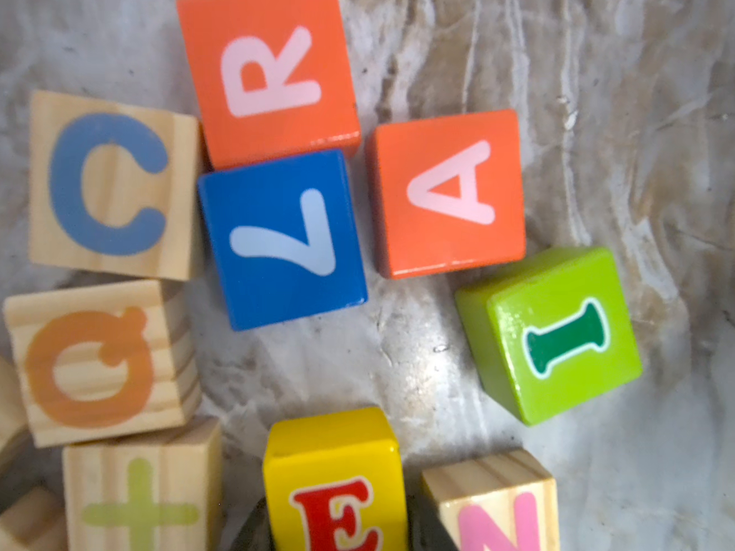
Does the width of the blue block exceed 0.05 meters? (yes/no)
no

